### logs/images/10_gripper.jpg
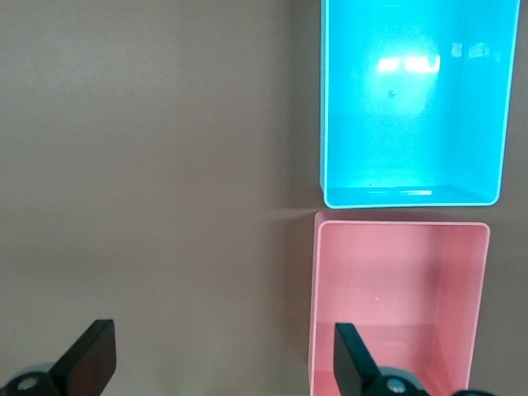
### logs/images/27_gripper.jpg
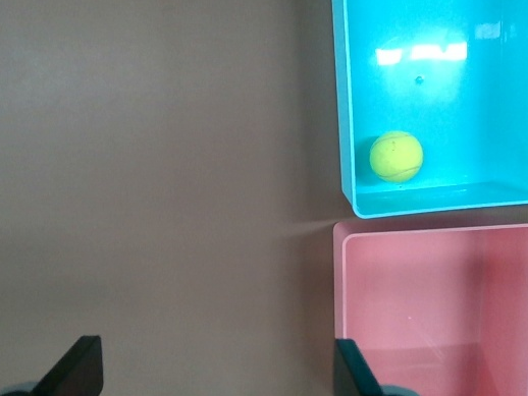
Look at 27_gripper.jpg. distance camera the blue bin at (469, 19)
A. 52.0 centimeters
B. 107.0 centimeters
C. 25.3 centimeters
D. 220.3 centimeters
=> A.
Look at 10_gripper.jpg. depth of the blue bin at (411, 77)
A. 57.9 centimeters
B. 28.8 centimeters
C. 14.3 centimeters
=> A.
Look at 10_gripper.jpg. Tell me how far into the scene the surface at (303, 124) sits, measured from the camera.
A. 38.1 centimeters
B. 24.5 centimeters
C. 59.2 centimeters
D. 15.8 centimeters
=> C.
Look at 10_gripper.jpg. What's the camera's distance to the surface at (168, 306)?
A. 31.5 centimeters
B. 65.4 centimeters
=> B.
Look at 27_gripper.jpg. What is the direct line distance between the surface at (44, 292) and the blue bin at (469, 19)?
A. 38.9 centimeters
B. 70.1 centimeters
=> B.
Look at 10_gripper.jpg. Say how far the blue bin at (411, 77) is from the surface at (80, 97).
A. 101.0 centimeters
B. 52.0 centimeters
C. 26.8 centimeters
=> B.
